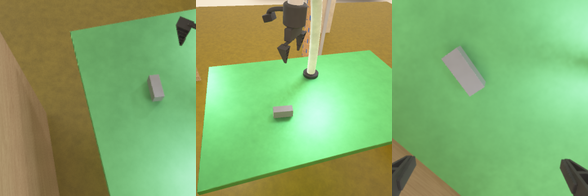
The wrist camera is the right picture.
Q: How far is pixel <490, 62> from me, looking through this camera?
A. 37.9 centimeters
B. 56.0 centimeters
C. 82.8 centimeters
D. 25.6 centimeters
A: A
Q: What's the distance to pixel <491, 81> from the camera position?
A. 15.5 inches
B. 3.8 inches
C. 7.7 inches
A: A
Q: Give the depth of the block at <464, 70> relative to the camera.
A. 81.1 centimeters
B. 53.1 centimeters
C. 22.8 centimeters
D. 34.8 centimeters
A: D
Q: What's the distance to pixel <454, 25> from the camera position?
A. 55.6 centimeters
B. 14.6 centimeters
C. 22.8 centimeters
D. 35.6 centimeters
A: D
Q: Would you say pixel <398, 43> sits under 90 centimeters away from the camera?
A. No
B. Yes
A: B
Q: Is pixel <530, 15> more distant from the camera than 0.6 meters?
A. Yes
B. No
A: B
